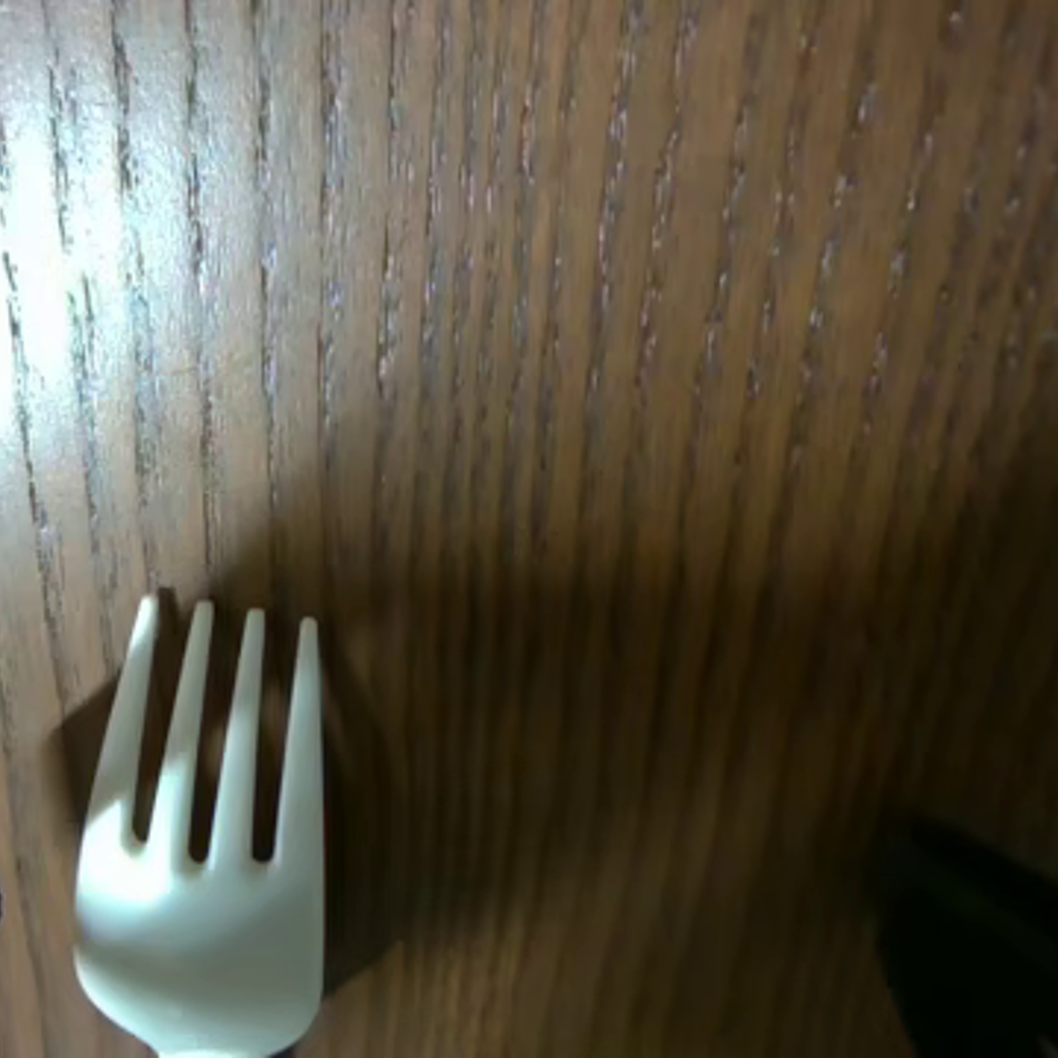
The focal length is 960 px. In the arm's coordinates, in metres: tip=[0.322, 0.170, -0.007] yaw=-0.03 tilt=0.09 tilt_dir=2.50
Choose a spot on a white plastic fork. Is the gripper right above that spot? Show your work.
White plastic fork: pixel (198, 953)
Going straight down, the gripper lands at: (419, 815)
Error right in the image ~ -0.020 m
Error up in the image ~ -0.006 m
Image right, in the arm's axes = (cos(yaw), sin(yaw)) = (cos(-0.03), sin(-0.03)) = (1.000, -0.030)
Image up, in the arm's axes = (-sin(yaw), cos(yaw)) = (0.030, 1.000)
Move = error right * image right + error up * image up = -0.020 * (1.000, -0.030) + (-0.006) * (0.030, 1.000) = (-0.020, -0.005) m
Target = tip + move = (0.322, 0.170) + (-0.020, -0.005) = (0.302, 0.165) m
Length of the move = sqrt((-0.020)**2 + (-0.005)**2) = 0.021 m
Lined up (within 0.02 m)? 0.021 >= 0.02, so no
